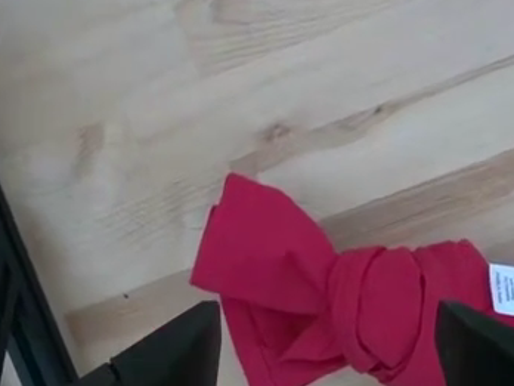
left/right shift for the knotted red cloth at (387, 312) (meters): right 0.03
the knotted red cloth at (387, 312) depth (from camera) (meters): 0.22
